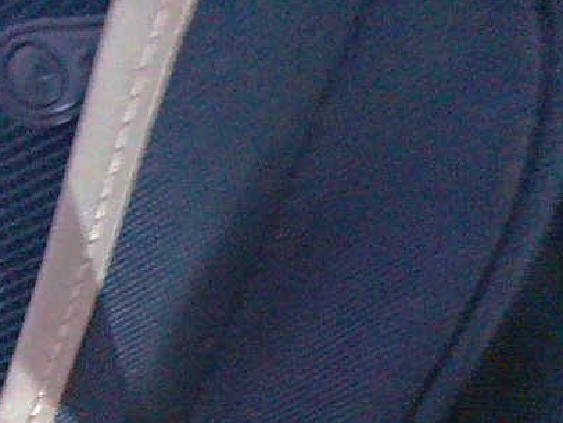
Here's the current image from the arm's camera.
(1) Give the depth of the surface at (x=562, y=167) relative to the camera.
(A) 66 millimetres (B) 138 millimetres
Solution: (A) 66 millimetres
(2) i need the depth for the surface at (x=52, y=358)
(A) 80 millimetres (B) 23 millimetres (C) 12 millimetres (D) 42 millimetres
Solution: (A) 80 millimetres
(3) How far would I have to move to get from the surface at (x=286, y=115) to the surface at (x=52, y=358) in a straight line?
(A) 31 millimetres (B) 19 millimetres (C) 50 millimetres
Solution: (C) 50 millimetres
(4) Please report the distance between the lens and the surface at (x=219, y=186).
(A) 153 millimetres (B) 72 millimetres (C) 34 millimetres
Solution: (B) 72 millimetres
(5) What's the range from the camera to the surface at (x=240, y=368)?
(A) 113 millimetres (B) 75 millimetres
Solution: (B) 75 millimetres
